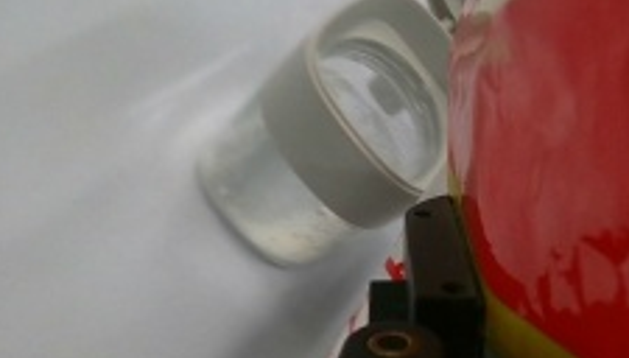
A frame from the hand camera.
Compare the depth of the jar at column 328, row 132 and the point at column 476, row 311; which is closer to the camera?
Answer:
The point at column 476, row 311
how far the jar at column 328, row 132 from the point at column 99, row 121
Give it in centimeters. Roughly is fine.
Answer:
12cm
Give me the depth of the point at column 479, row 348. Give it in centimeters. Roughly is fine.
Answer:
8cm
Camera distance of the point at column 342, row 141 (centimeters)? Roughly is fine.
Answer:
20cm
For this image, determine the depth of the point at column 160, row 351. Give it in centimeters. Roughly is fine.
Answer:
25cm
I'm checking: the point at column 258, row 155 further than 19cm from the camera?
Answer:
Yes
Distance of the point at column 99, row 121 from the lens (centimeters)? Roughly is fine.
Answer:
27cm
